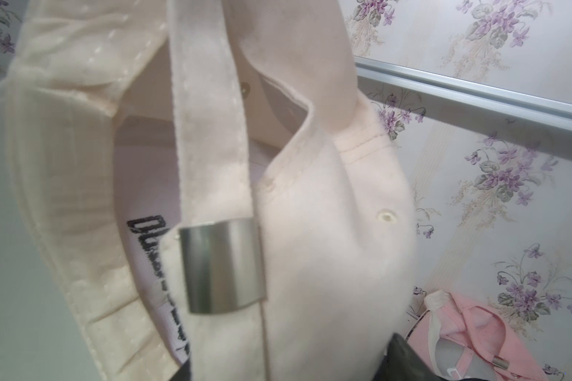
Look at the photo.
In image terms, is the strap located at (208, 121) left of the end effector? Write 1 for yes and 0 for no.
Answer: 1
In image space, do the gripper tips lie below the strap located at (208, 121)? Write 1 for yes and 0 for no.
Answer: 1
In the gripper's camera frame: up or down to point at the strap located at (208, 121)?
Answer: up
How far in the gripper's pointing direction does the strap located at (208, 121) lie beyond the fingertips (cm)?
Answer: 1.1
